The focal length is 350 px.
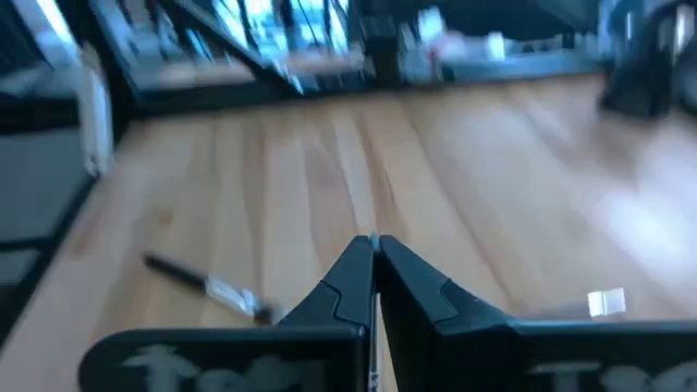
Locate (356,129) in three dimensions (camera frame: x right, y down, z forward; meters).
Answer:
(0.013, -0.083, 0.448)

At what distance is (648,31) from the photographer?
0.411m

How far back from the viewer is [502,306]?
0.262 metres

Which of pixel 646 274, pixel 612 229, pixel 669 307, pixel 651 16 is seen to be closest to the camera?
pixel 669 307

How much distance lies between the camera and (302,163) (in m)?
0.400

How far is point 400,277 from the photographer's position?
0.253 feet

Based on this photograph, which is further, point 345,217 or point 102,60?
point 102,60

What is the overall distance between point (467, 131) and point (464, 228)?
165mm

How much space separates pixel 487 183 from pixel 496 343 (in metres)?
0.348

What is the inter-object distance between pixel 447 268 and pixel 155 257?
0.798ft

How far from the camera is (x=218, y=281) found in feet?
0.922

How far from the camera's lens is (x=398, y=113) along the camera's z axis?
47.2 centimetres

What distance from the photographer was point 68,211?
0.353 metres

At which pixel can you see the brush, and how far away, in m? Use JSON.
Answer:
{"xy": [207, 285], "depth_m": 0.275}

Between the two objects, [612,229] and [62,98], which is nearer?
[612,229]

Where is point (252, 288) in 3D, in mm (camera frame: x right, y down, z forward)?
(-75, 74, 281)

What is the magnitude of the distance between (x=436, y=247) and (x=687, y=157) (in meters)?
0.318

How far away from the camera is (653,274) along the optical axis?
0.907ft
